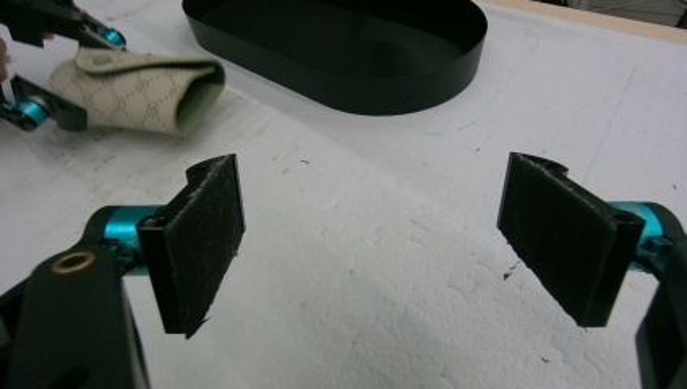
**Question:** Would the beige key pouch at pixel (x=146, y=93) appear on the left or right if this photo were shown unmirrored?
**Answer:** Left

**Question:** If the beige key pouch at pixel (x=146, y=93) were pushed a little toward the right edge of the frame, would it get farther from the centre?
**Answer:** No

